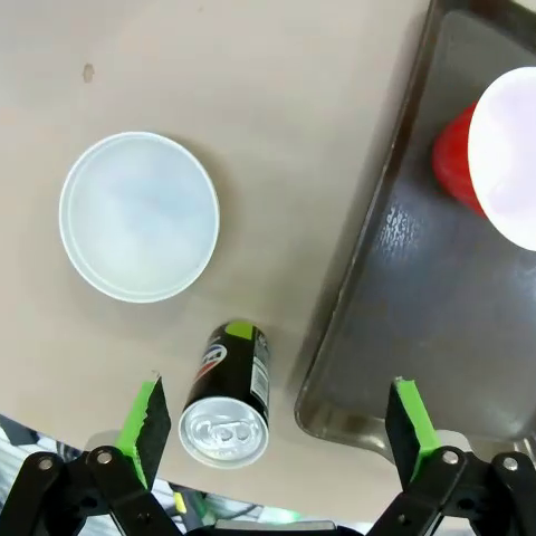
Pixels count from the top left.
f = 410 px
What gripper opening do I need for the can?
Maybe 4.7 cm.
